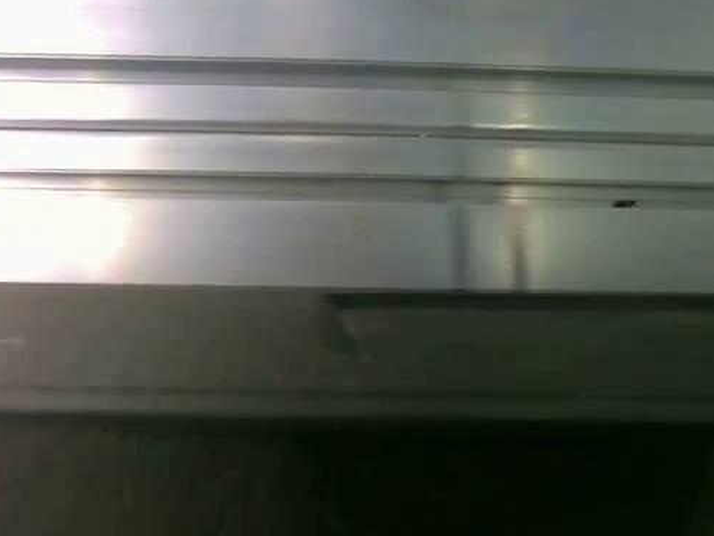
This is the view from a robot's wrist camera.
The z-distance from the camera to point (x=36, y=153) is twenty centimetres.
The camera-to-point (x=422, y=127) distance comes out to twenty-one centimetres.
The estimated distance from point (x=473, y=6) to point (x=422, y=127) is five centimetres.
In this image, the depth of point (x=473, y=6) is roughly twenty-one centimetres.
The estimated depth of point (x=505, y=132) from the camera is twenty-one centimetres.
